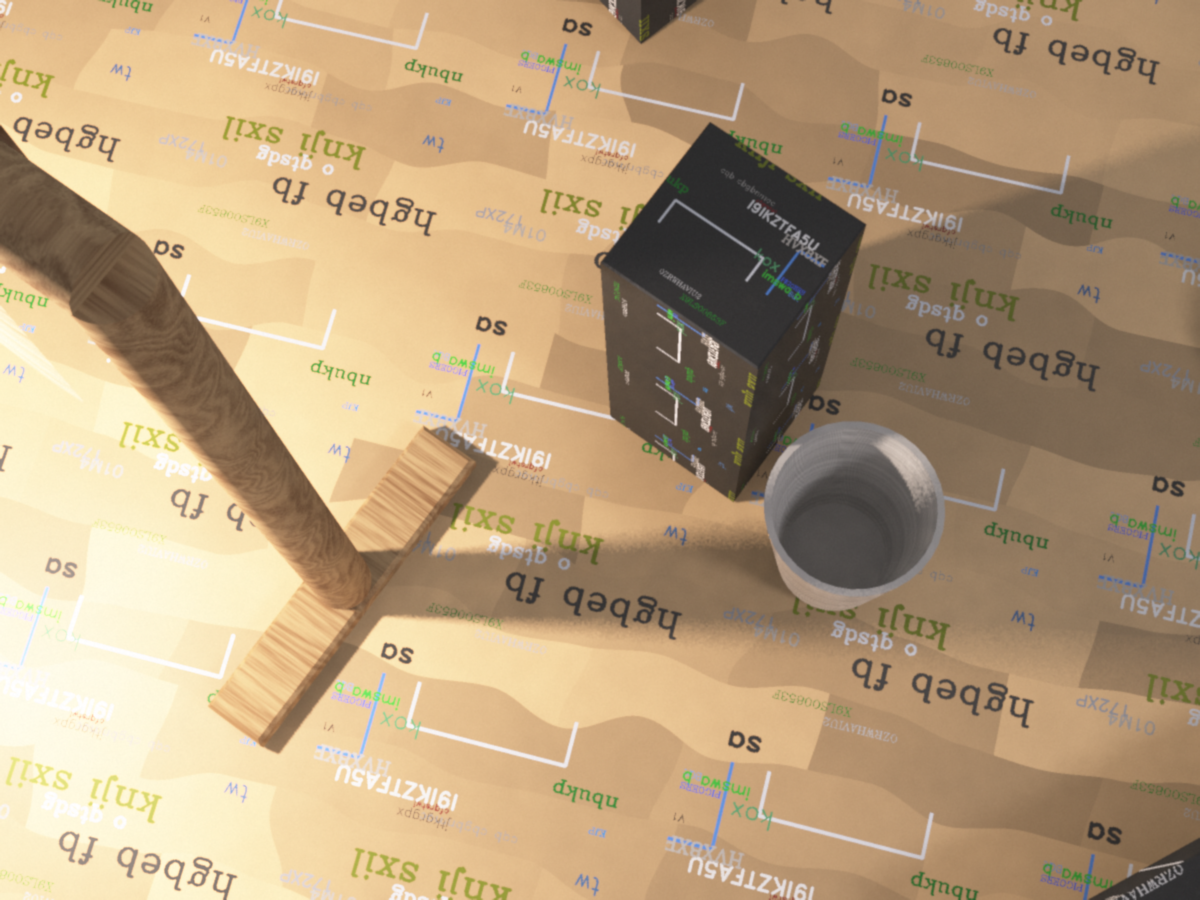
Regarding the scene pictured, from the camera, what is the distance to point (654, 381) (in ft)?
2.559

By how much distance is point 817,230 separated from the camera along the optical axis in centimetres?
69.1

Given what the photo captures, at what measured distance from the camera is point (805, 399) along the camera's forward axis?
2.844 feet

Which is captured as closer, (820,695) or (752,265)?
(752,265)

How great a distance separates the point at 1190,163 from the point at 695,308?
1.140 ft

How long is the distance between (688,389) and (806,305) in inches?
3.43

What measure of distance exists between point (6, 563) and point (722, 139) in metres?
0.399

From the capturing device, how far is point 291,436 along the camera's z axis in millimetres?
883

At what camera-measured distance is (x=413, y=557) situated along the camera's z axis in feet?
2.841

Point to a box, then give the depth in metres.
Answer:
(724, 308), 0.684 metres

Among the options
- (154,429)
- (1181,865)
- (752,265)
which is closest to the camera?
(752,265)

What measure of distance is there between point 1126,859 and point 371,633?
34.9 cm

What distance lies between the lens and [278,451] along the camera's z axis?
2.088 ft

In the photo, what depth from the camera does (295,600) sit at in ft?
2.788

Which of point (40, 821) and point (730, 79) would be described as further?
point (730, 79)

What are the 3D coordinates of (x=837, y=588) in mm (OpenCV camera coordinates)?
(97, 56, 766)

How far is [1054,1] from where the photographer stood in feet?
3.063

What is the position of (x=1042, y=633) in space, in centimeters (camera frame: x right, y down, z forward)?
(20.0, 8.3, 85.0)
